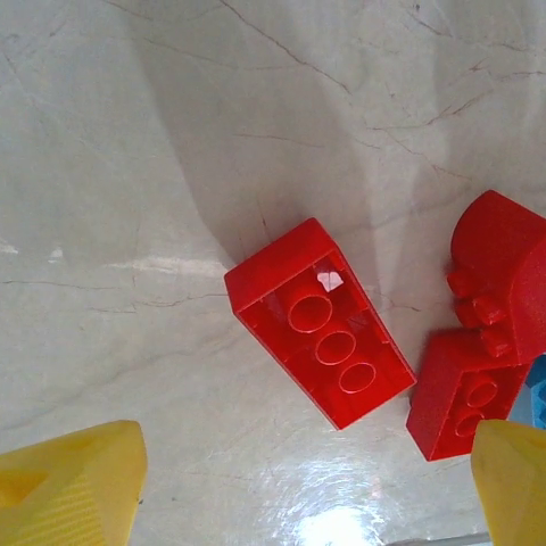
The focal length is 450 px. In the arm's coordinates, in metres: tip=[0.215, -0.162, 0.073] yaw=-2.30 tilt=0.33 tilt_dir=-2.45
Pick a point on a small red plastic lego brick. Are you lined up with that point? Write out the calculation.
Small red plastic lego brick: pixel (297, 296)
Spot straight below the gripper: (266, 344)
Gap right in the picture ≈ 0.009 m
Gap up in the picture ≈ 0.014 m
Picture right, in the arm's axes = (cos(yaw), sin(yaw)) = (cos(-2.30), sin(-2.30)) = (-0.666, -0.746)
Picture up, in the arm's axes = (-sin(yaw), cos(yaw)) = (0.746, -0.666)
Move = gap right * picture right + gap up * picture up = 0.009 * (-0.666, -0.746) + 0.014 * (0.746, -0.666) = (0.004, -0.016) m
Goal = tip + move = (0.215, -0.162) + (0.004, -0.016) = (0.219, -0.178) m
Length of the move = sqrt(0.004^2 + (-0.016)^2) = 0.016 m
Lined up (within 0.02 m)? 0.016 < 0.02, so yes
